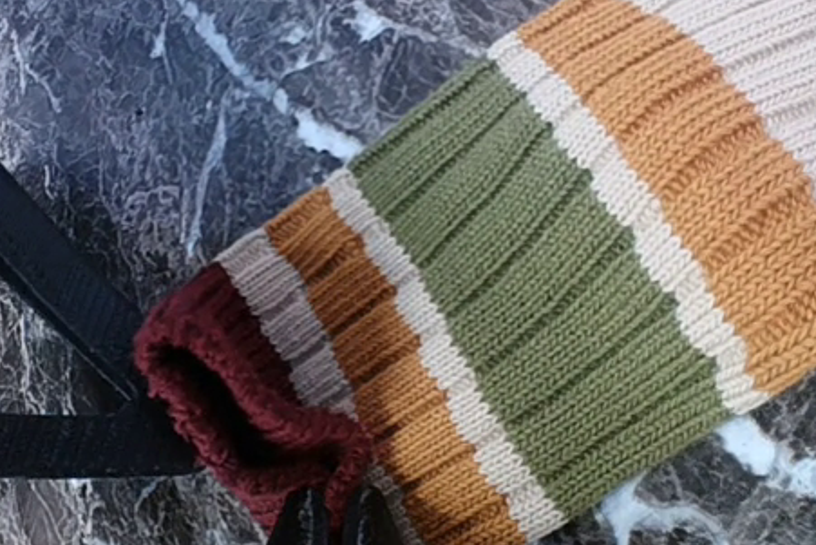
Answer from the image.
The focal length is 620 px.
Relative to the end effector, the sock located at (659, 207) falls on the right.
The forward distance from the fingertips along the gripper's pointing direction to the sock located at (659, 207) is 0.6 centimetres.
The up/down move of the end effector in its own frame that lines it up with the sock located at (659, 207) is 5.4 centimetres up.
